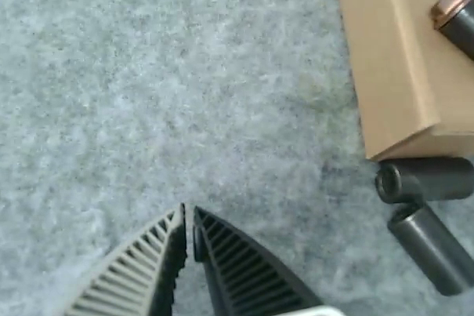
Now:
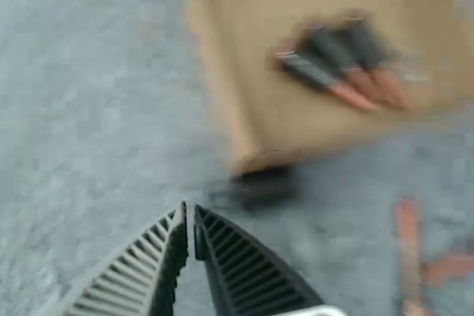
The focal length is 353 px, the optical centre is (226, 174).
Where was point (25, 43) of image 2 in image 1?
out of view
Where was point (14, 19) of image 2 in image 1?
out of view
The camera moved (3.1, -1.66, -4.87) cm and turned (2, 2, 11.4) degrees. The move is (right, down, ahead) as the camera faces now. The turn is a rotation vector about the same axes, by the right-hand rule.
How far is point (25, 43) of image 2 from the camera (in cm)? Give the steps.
Same point in image 1: out of view, so can't triangulate
Depth ≈ 22.9 cm
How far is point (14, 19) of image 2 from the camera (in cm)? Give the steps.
Same point in image 1: out of view, so can't triangulate
Depth ≈ 23.3 cm
